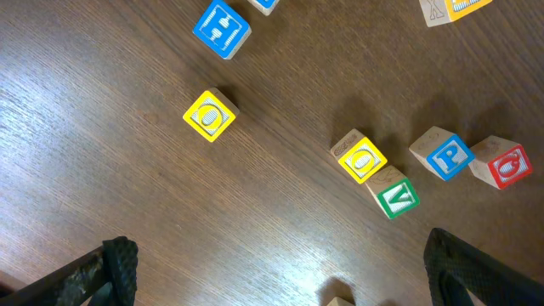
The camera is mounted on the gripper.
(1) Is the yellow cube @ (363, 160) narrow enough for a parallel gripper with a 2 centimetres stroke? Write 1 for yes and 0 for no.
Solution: 0
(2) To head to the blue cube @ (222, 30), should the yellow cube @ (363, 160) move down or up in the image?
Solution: Up
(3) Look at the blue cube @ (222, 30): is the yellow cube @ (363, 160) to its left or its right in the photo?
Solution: Right
